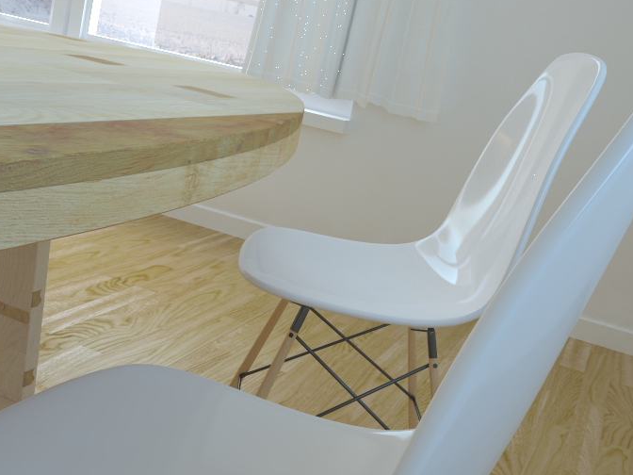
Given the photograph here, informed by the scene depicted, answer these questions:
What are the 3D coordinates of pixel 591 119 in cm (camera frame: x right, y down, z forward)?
(92, -39, 271)

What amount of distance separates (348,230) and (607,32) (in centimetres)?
116

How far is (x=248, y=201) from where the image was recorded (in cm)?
326

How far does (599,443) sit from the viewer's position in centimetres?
208

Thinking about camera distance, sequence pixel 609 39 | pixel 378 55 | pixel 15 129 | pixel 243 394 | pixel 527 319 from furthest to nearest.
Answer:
pixel 378 55, pixel 609 39, pixel 243 394, pixel 15 129, pixel 527 319

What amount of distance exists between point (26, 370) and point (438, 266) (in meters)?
0.76

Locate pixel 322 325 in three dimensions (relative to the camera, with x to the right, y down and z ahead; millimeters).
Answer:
(20, 257, 2518)

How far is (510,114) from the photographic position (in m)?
1.50

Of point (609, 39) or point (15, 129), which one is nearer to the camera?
point (15, 129)

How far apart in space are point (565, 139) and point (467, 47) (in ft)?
5.65

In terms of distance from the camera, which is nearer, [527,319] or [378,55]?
[527,319]

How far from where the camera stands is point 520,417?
52cm

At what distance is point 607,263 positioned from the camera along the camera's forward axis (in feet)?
1.61

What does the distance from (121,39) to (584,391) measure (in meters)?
2.30

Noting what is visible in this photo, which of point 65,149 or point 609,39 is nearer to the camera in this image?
point 65,149

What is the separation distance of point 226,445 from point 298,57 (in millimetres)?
2284

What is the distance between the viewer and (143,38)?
3434 mm

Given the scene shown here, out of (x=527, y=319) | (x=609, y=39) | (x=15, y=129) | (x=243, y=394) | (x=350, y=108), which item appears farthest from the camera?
(x=350, y=108)

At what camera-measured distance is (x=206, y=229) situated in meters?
3.31

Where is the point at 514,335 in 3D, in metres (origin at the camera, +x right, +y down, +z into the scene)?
(0.10, 0.05, 0.41)

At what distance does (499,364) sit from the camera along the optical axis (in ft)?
1.37

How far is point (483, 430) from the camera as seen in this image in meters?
0.45

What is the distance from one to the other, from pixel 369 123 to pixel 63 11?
147cm
